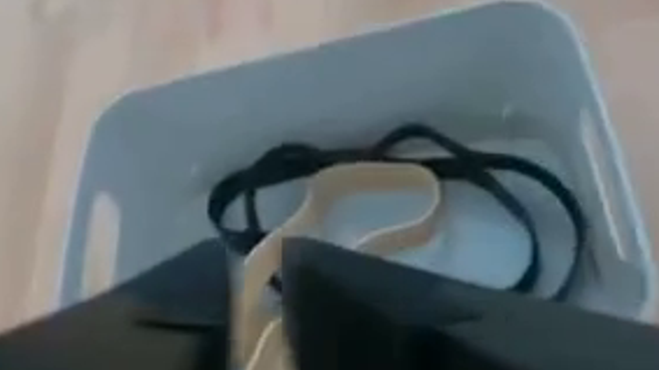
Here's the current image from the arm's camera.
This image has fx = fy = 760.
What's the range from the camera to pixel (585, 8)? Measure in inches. 14.9 in.
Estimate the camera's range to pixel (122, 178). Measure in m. 0.327 m.
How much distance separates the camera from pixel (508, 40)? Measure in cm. 30.0 cm.
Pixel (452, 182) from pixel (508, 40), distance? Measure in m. 0.069 m.
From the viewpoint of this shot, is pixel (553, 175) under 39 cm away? Yes.
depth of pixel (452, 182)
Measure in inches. 13.5 in.
